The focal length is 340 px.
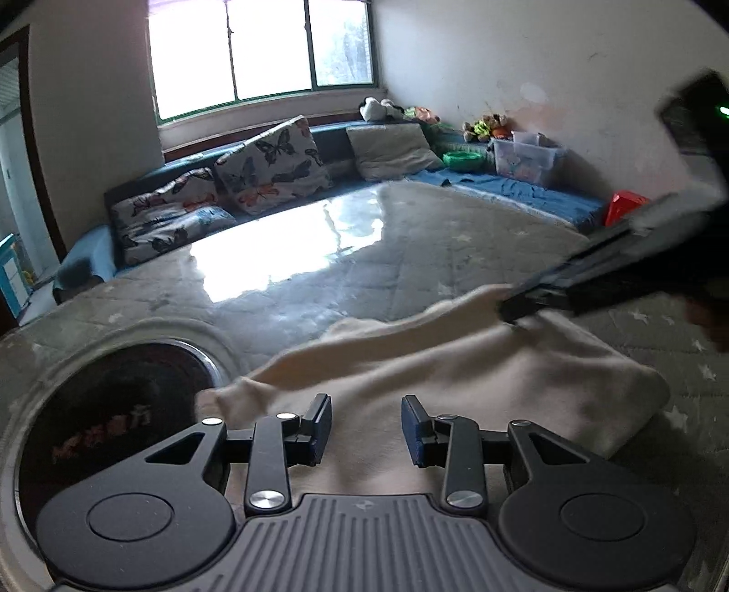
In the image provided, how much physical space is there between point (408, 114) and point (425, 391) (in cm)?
275.7

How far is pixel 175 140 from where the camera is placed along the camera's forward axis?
2.033m

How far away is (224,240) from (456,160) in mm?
1952

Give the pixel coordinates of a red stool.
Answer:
[627,205]

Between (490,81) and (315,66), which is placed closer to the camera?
(490,81)

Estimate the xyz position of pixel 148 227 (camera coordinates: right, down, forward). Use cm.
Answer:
(-110.9, -47.3, 142.9)

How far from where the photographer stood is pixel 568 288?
151 mm

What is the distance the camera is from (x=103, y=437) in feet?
0.665

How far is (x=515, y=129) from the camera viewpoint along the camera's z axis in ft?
6.400

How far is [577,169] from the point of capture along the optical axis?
1698 millimetres

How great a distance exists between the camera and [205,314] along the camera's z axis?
12.91 inches

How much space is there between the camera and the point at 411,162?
211.1 cm

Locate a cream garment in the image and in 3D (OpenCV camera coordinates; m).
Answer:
(455,377), at (0.051, 0.033, 0.188)

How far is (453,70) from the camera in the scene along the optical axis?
208.1 cm

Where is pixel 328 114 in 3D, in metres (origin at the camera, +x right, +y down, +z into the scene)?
(-0.311, -1.687, 2.414)

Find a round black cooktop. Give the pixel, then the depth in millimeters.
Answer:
(114,423), 215 millimeters

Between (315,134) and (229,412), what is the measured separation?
218.5 centimetres

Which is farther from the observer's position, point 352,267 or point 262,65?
point 262,65

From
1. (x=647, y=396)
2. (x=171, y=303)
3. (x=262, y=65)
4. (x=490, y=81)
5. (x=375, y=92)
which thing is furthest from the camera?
(x=375, y=92)

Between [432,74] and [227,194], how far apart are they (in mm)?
1970
